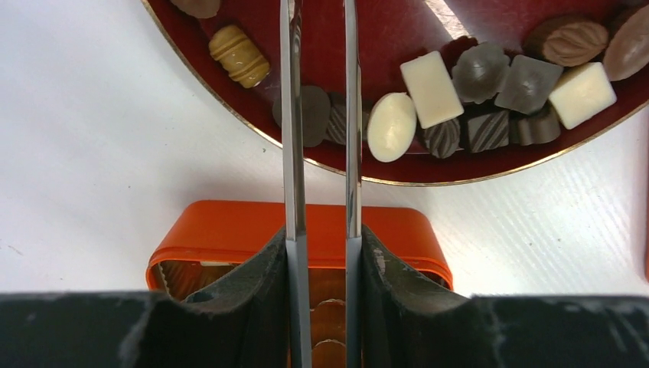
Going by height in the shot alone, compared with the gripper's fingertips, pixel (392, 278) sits lower.
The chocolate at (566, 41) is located 15 cm from the end effector's fingertips.
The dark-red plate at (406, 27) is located 11 cm from the end effector's fingertips.
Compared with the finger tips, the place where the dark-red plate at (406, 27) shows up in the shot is higher.
